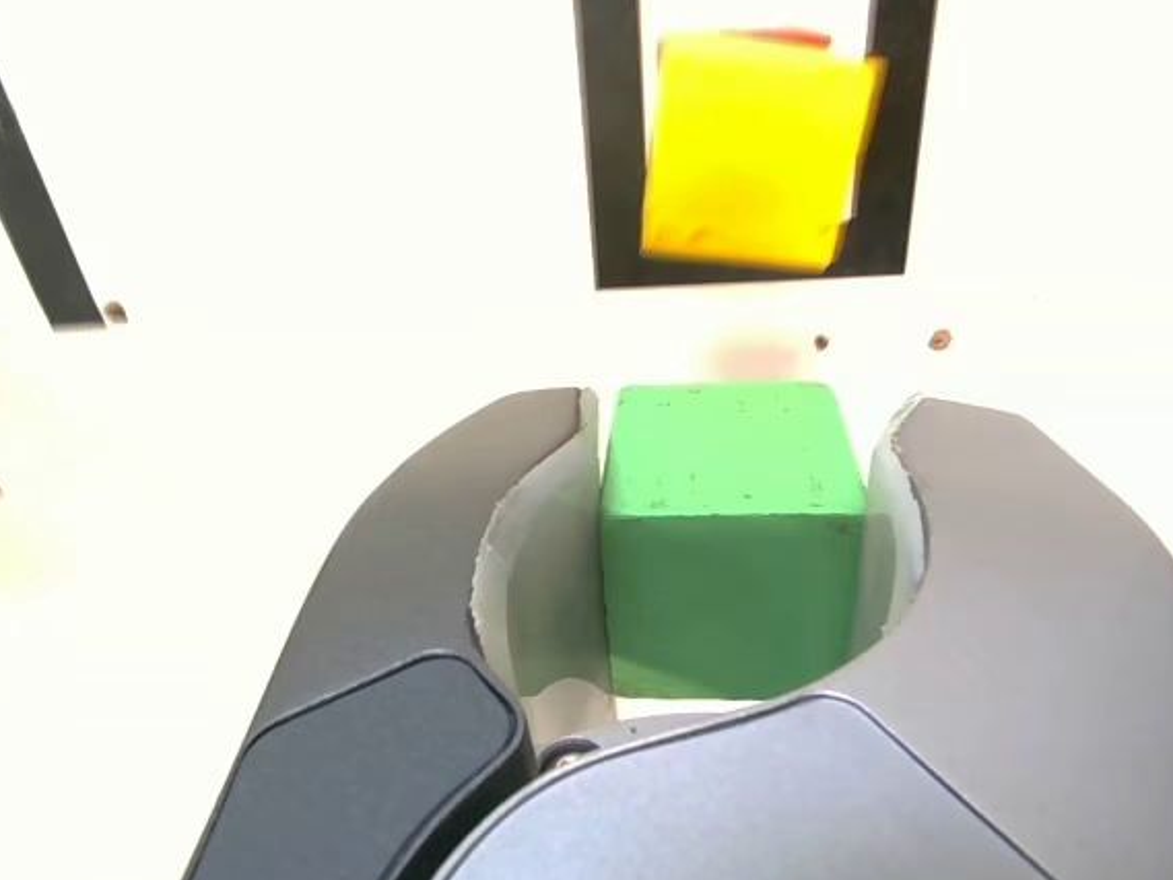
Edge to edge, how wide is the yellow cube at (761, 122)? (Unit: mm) 41
